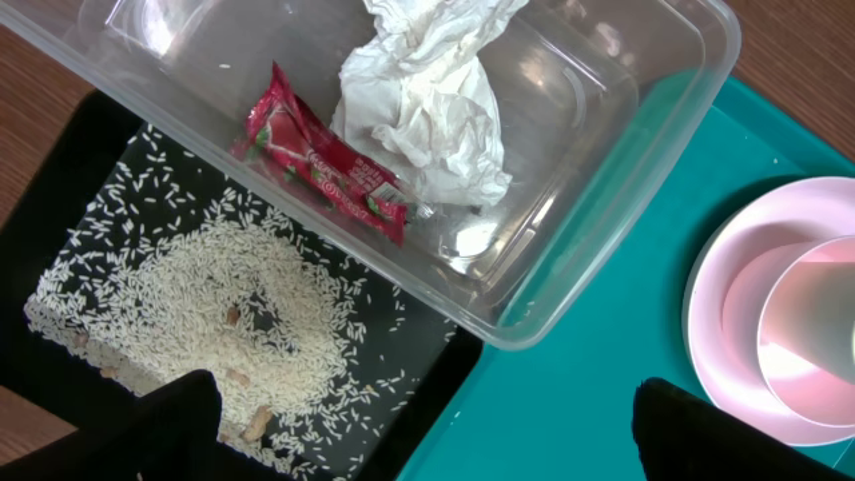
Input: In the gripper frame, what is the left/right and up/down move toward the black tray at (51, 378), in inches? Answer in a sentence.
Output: Aligning the claw with the black tray at (51, 378) in the gripper's frame takes 9.9 inches to the left and 5.3 inches down.
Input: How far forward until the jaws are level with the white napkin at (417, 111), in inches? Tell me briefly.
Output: 7.5 inches more.
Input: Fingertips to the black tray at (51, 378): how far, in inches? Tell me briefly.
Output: Around 12.6 inches to the black tray.
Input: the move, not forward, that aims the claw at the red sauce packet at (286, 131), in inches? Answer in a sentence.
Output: 3.3 inches to the left and 0.7 inches up should do it.
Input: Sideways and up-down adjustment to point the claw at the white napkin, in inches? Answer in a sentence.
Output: You'd go 0.3 inches to the left and 1.1 inches up.
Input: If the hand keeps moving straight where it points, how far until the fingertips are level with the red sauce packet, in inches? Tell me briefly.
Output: 7.4 inches from the fingertips.
